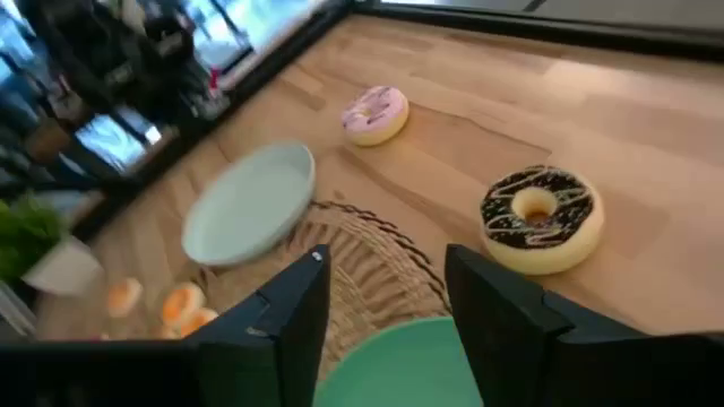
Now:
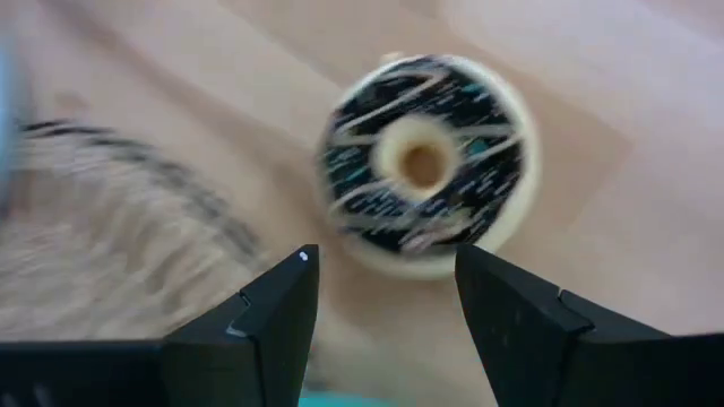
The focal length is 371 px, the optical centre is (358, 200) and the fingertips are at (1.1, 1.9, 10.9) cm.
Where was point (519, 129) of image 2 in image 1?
[588, 190]
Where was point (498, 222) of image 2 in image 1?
[578, 231]
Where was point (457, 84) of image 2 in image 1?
[555, 173]
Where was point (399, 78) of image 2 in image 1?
[525, 172]
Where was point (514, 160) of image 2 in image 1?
[587, 203]
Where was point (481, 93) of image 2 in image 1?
[568, 176]
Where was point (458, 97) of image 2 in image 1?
[556, 178]
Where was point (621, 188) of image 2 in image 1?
[671, 234]
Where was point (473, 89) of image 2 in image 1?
[564, 175]
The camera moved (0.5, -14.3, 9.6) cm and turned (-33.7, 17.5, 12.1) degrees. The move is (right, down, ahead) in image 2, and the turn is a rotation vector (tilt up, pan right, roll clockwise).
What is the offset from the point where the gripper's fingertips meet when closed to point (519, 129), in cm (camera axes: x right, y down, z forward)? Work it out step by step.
In image 1: (588, 190)
Lens distortion: small
Without the rotation = (588, 190) rotated by (33.7, -17.5, -12.1) degrees = (454, -88)
Shift in y = -88 - 129 = -217 px
Pixels from centre = -88 - 200 = -288 px
Depth = (focal length * move down - pixels from centre * move ahead) / shift = (371 * (-14.3) - (-288) * 9.6) / (-217) = (-5305.3 - (-2764.8)) / (-217) = -2540.5 / (-217) = 11.7 cm
Right of the camera = (x - centre x) * depth / focal length = (519 - 358) * 11.7 / 371 = 5.1 cm
Down from the camera = (y - centre y) * depth / focal length = (129 - 200) * 11.7 / 371 = -2.2 cm
Offset = (right, down, depth) - fingertips = (5.1, -2.2, 11.7) - (1.1, 1.9, 10.9) = (4.0, -4.1, 0.8) cm
Would closing now pinch that exact spot? no
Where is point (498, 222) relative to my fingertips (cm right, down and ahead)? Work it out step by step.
In image 1: (578, 231)
Lens distortion: small
Without the rotation = (578, 231) rotated by (33.7, -17.5, -12.1) degrees = (443, -34)
Shift in y = -34 - 222 = -256 px
Pixels from centre = -34 - 200 = -234 px
Depth = (focal length * move down - pixels from centre * move ahead) / shift = (371 * (-14.3) - (-234) * 9.6) / (-256) = (-5305.3 - (-2246.4)) / (-256) = -3058.9 / (-256) = 11.9 cm
Right of the camera = (x - centre x) * depth / focal length = (498 - 358) * 11.9 / 371 = 4.5 cm
Down from the camera = (y - centre y) * depth / focal length = (222 - 200) * 11.9 / 371 = 0.7 cm
Offset = (right, down, depth) - fingertips = (4.5, 0.7, 11.9) - (1.1, 1.9, 10.9) = (3.4, -1.2, 1.0) cm
Would closing now pinch that exact spot? maybe
